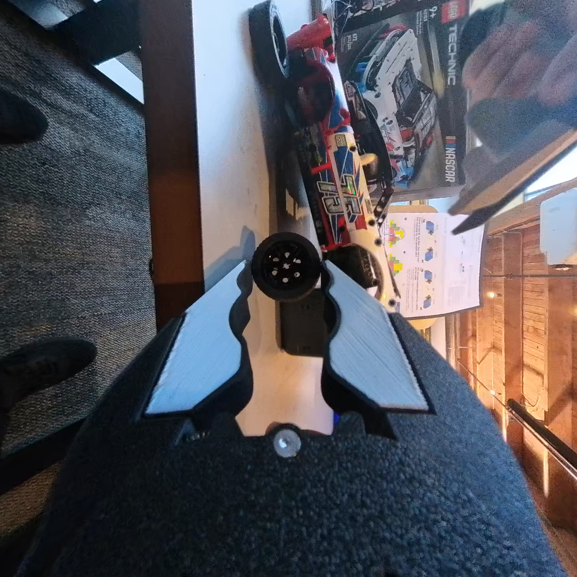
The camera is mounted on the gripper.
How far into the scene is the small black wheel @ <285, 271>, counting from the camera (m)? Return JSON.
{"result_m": 0.148}
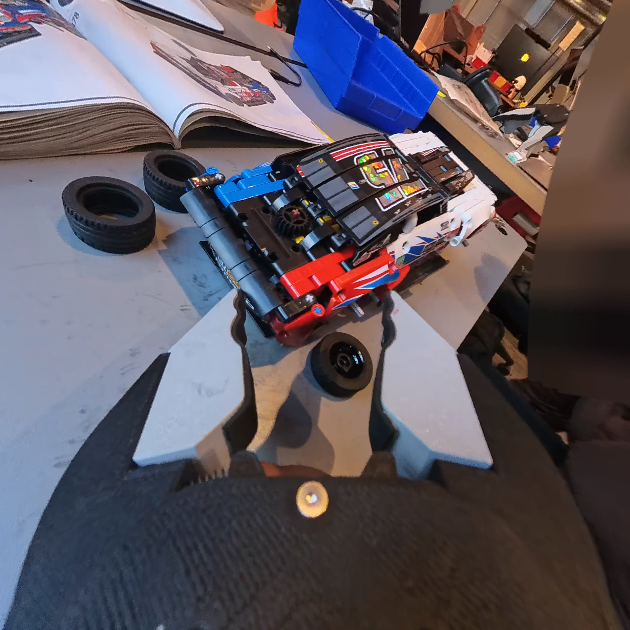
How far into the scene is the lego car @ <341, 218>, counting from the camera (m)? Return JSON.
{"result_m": 0.163}
